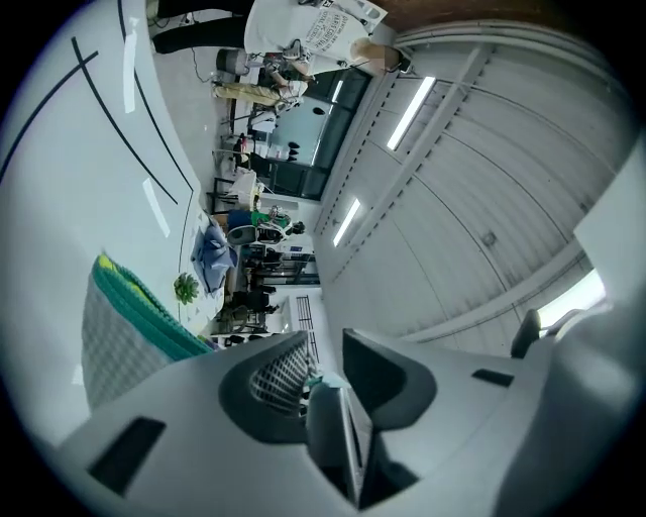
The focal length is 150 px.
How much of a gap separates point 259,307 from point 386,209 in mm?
3117

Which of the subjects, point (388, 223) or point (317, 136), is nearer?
point (388, 223)

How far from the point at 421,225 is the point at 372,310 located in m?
1.625

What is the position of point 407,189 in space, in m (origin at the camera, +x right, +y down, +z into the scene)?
(1.217, -0.997, 1.956)

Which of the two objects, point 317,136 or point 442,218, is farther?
point 317,136

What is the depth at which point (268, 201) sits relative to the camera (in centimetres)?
371.0

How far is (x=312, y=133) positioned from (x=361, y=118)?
3.781 feet

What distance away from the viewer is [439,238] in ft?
5.002

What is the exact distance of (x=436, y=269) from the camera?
1.551 m

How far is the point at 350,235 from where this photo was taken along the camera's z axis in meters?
3.373

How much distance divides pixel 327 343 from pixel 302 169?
573.8cm

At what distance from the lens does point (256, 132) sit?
2.531 metres

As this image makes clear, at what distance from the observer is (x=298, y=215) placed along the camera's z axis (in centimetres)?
408.5

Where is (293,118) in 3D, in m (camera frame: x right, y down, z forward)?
(-0.656, -2.992, 2.575)

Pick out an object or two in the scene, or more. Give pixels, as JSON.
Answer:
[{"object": "pouch", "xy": [132, 324]}]

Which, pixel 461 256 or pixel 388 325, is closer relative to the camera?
pixel 461 256

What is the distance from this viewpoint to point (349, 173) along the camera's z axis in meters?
3.487

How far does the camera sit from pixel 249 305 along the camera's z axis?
2920 millimetres
